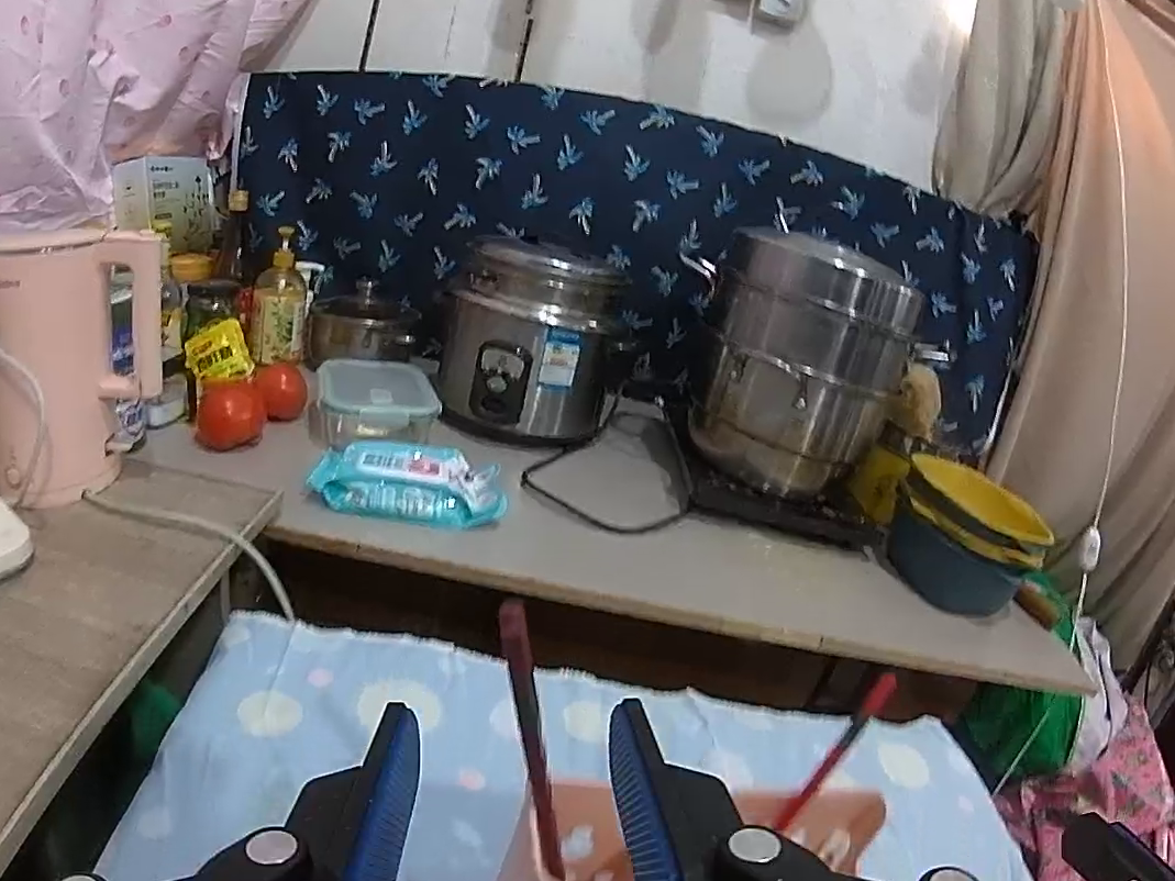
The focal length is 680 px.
Would an on-camera flash light the rice cooker more strongly than the pink kettle?
no
If a robot asked for the rightmost of the rice cooker and the pink kettle picked the rice cooker, did it make a mistake?
no
In the camera image, is it false that the pink kettle isn't on the rice cooker's left?
yes
Using a heat-style depth colormap where near is light and far is dark, would the rice cooker or the pink kettle be the lighter patch? Answer the pink kettle or the rice cooker.
the pink kettle
